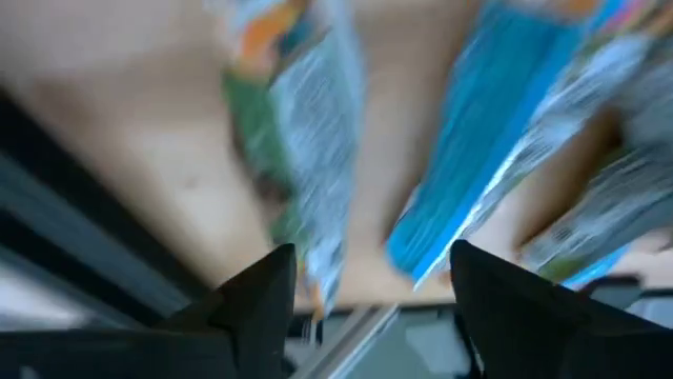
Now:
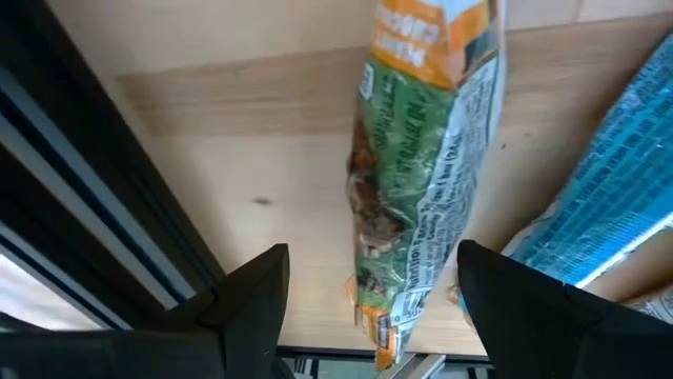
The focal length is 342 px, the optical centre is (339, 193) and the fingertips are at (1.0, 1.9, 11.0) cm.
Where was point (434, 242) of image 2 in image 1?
[329, 199]
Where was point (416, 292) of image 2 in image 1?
[328, 245]
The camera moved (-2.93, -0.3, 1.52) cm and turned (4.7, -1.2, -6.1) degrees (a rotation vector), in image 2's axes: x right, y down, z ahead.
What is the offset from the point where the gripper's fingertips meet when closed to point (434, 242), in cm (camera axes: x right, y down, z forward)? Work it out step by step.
Match in image 1: (329, 199)
Lens distortion: small
Corrected for the turn = (329, 199) rotated by (-4.7, 1.2, 6.1) degrees = (334, 226)
Shift in x = 334 − 434 = -100 px
Pixels from centre = 334 − 339 = -5 px
Depth = (focal length × move right − pixels from centre × move ahead) / shift = (342 × (-2.93) − (-5) × 1.52) / (-100) = (-1002.06 − (-7.6)) / (-100) = -994.46 / (-100) = 9.9 cm
Right of the camera = (x − centre x) × depth / focal length = (434 − 339) × 9.9 / 342 = 2.8 cm
Down from the camera = (y − centre y) × depth / focal length = (242 − 193) × 9.9 / 342 = 1.4 cm
From the fingertips = (right, down, depth) − fingertips = (2.8, 1.4, 9.9) − (1.0, 1.9, 11.0) = (1.8, -0.5, -1.1) cm
Between the fingers? yes
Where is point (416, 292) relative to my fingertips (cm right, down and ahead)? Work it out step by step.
Match in image 1: (328, 245)
Lens distortion: small
Corrected for the turn = (328, 245) rotated by (-4.7, 1.2, 6.1) degrees = (328, 273)
Shift in x = 328 − 416 = -88 px
Pixels from centre = 328 − 339 = -11 px
Depth = (focal length × move right − pixels from centre × move ahead) / shift = (342 × (-2.93) − (-11) × 1.52) / (-88) = (-1002.06 − (-16.72)) / (-88) = -985.34 / (-88) = 11.2 cm
Right of the camera = (x − centre x) × depth / focal length = (416 − 339) × 11.2 / 342 = 2.5 cm
Down from the camera = (y − centre y) × depth / focal length = (292 − 193) × 11.2 / 342 = 3.2 cm
From the fingertips = (right, down, depth) − fingertips = (2.5, 3.2, 11.2) − (1.0, 1.9, 11.0) = (1.5, 1.3, 0.2) cm
Between the fingers? maybe
